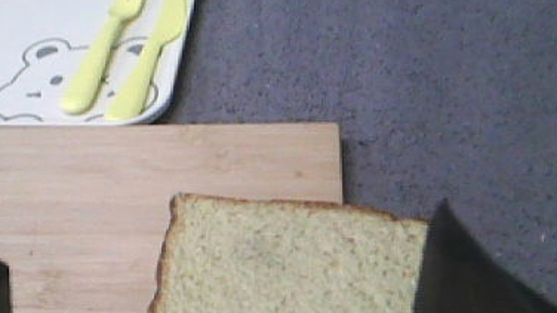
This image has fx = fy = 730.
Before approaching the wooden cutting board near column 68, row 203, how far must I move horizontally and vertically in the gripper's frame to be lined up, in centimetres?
7.4cm left, 12.7cm down.
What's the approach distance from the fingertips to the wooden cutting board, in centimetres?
25.7cm.
